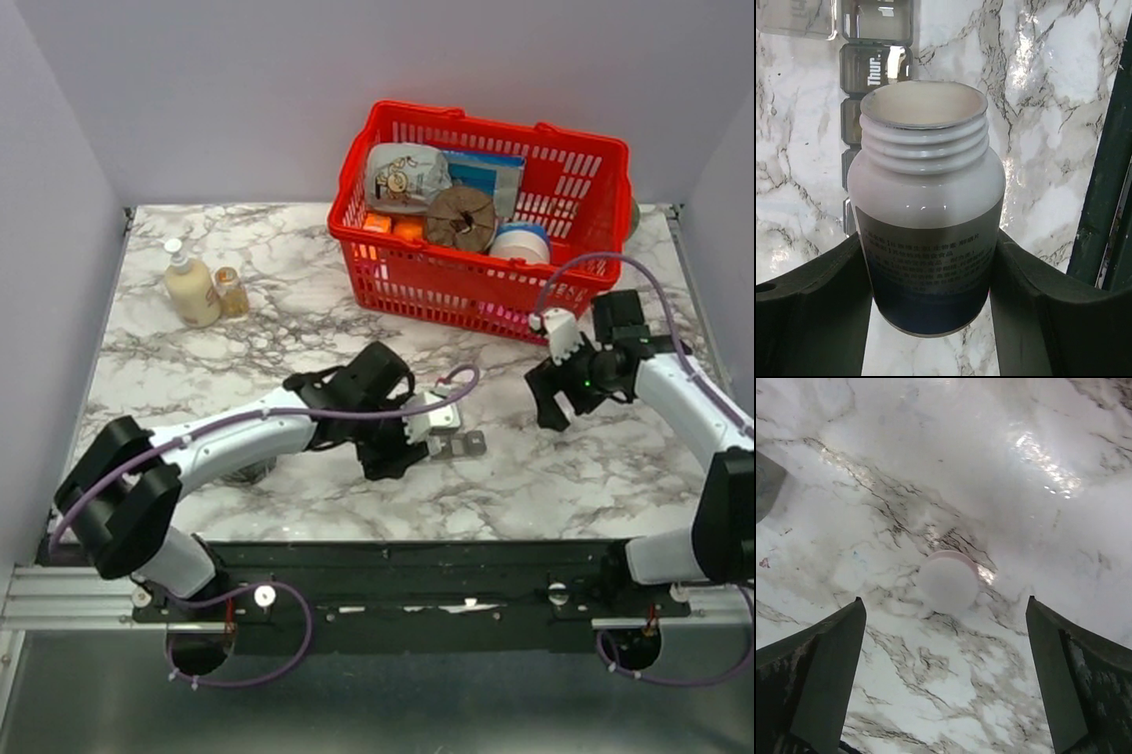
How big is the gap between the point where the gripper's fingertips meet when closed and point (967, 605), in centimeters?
4.7

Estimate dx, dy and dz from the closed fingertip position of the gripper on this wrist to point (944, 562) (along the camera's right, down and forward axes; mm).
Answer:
(0, -23, 36)

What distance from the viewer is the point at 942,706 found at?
243 millimetres

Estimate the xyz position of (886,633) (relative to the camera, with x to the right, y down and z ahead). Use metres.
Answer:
(-0.041, 0.049, 0.222)

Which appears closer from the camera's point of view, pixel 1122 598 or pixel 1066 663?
pixel 1066 663

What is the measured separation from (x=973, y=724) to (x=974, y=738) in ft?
0.054

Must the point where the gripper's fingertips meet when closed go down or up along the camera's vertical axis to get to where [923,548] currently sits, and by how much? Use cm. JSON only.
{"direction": "up", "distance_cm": 3.2}

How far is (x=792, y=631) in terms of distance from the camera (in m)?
0.230

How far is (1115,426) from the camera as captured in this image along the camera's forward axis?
157mm

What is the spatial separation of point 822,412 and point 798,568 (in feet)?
0.325

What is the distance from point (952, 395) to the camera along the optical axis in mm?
161

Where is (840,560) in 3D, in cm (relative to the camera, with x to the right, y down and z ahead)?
(-6.8, -0.4, 20.4)

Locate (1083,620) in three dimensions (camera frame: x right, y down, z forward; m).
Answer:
(0.094, 0.037, 0.202)

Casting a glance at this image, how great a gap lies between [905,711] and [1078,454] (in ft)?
0.734

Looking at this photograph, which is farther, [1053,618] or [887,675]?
[887,675]

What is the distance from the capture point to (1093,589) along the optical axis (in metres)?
0.193

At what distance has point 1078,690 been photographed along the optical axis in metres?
0.084

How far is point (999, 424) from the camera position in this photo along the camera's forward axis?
16.4 cm

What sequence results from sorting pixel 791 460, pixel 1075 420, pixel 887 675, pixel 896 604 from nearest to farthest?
pixel 1075 420
pixel 791 460
pixel 896 604
pixel 887 675

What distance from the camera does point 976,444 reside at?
16.9cm

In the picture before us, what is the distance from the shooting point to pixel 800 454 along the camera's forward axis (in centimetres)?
18.1

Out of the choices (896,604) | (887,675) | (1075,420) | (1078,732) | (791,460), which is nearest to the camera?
(1078,732)

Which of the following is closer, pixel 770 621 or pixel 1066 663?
pixel 1066 663

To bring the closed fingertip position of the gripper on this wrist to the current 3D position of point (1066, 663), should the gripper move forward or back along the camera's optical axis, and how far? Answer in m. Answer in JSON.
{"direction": "back", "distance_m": 0.056}

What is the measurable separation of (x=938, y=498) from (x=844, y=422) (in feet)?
0.215

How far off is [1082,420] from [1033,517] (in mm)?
56

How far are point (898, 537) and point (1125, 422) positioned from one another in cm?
14.1
